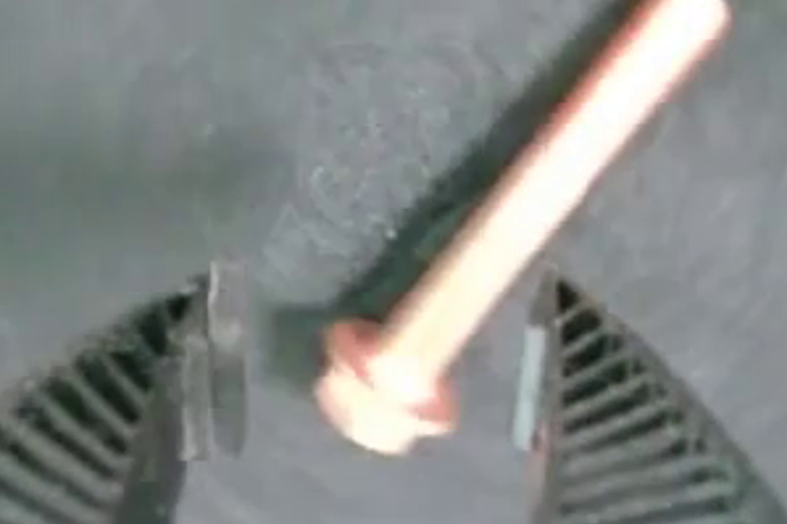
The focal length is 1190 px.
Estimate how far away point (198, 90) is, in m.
0.15
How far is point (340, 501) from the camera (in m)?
0.18
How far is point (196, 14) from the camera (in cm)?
14.9
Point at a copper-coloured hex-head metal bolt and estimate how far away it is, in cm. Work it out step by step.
Pixel: (382, 391)
Endpoints: (341, 431), (725, 30)
Span in pixels = sqrt((725 - 341)^2 + (431 - 30)^2) = 555 px
Real span ≈ 7.2 cm
Distance = focal length * real span / span in pixels = 1190 * 7.2 / 555 = 15.4 cm
